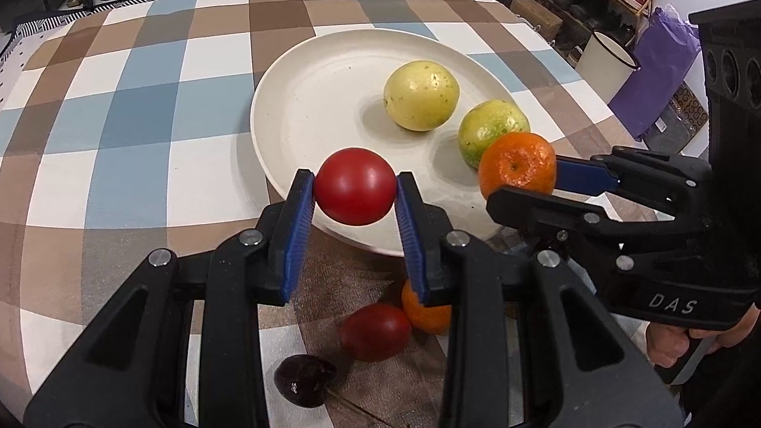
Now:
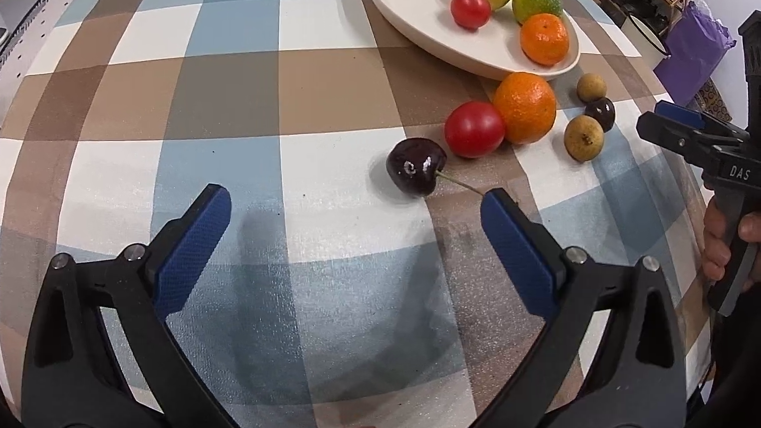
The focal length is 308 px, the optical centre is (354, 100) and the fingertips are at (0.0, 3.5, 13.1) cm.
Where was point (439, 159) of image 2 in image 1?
[328, 377]
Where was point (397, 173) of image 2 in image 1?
[283, 391]
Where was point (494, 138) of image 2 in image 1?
[398, 342]
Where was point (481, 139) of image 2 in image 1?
[380, 346]
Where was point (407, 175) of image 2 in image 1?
[293, 395]
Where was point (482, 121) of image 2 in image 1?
[383, 329]
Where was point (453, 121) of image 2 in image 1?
[349, 327]
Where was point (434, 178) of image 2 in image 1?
[324, 393]
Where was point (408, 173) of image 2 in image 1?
[294, 394]
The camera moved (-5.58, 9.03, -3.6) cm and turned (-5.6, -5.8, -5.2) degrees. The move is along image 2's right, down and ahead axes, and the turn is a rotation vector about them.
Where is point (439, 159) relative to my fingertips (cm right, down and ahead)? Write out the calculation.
In image 1: (328, 377)
Lens distortion: too large to triangulate
Estimated depth ~ 14.9 cm
Right of the camera ~ 4.3 cm
Down from the camera ~ 3.0 cm
Offset = (right, down, depth) - fingertips = (4.3, 3.0, 14.9) - (0.0, 3.5, 13.1) = (4.3, -0.5, 1.8) cm
Is that point where the fingertips would close? no
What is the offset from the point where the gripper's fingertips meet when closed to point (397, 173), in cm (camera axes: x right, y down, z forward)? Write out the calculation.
In image 1: (283, 391)
Lens distortion: too large to triangulate
Estimated depth ~ 14.7 cm
Right of the camera = (x - centre x) * depth / focal length = (397 - 354) * 14.7 / 308 = 2.1 cm
Down from the camera = (y - centre y) * depth / focal length = (173 - 100) * 14.7 / 308 = 3.5 cm
Offset = (right, down, depth) - fingertips = (2.1, 3.5, 14.7) - (0.0, 3.5, 13.1) = (2.1, 0.0, 1.6) cm
Is that point where the fingertips would close? no
